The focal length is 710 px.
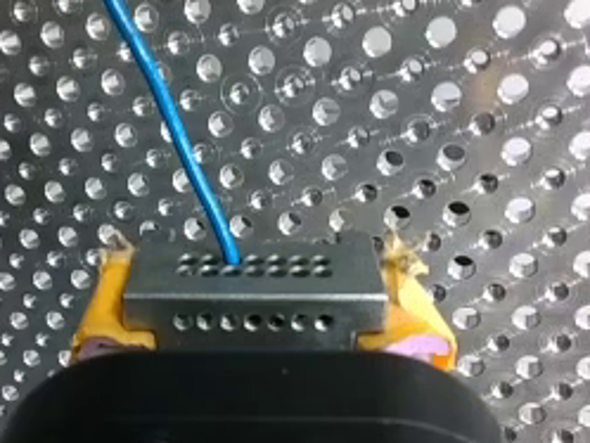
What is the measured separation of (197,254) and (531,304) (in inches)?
6.32

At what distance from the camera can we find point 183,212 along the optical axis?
278 mm

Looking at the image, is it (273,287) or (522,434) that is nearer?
(273,287)

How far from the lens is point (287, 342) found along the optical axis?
127 mm

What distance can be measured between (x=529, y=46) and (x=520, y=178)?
4.3cm

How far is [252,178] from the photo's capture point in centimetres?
26.5

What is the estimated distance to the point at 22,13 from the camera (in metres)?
0.27

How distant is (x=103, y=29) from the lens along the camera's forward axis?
25.9 centimetres

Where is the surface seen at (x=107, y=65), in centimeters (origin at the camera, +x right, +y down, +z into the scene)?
(-7.0, -5.8, 26.3)

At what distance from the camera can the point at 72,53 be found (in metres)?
0.27

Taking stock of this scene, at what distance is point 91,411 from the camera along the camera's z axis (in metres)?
0.08

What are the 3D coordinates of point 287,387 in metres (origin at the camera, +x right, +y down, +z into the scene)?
(-0.001, 0.020, 0.083)

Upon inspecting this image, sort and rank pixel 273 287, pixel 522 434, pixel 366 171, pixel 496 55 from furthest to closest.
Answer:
pixel 522 434, pixel 366 171, pixel 496 55, pixel 273 287

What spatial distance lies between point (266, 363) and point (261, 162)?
179 millimetres

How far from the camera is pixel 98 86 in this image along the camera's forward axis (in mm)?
267

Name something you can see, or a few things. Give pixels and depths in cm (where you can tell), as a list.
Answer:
- perforated metal desk [581, 122]: 22.9 cm
- grey metal connector [249, 287]: 12.5 cm
- thin blue cable [155, 86]

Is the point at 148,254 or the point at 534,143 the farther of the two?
the point at 534,143

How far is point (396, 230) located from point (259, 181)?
54 millimetres
